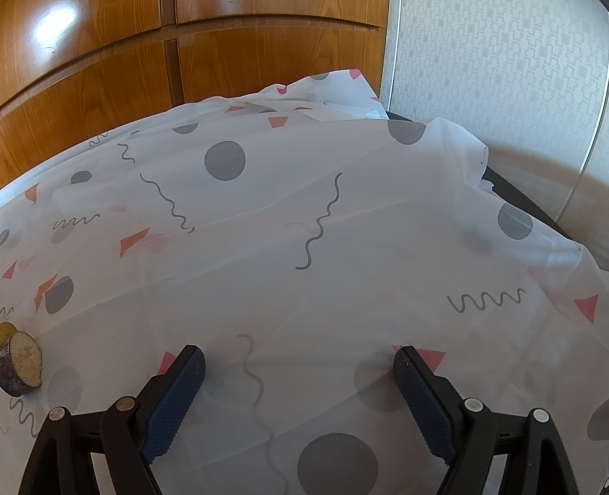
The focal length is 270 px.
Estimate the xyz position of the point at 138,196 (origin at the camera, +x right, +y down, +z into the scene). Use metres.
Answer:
(-0.138, -0.046, 0.191)

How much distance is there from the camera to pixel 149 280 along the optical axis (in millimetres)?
137

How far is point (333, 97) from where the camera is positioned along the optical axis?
33.2cm

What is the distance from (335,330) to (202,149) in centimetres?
15.7

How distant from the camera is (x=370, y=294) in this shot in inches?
5.33

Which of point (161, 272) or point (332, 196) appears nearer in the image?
point (161, 272)

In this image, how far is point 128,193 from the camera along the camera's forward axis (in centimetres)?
19.1

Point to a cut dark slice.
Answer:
[16,368]

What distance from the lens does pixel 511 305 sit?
0.430 ft

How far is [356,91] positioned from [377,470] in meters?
0.40

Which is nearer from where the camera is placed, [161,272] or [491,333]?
[491,333]

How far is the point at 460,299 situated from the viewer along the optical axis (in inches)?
5.31

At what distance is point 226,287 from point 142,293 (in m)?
0.05

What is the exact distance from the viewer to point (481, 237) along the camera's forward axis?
17.3cm

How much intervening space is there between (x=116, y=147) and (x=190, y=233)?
0.565 feet

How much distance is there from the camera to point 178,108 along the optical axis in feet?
1.08

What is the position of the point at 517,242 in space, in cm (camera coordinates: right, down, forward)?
(16.1, -0.9, 15.7)

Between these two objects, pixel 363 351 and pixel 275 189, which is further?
pixel 275 189
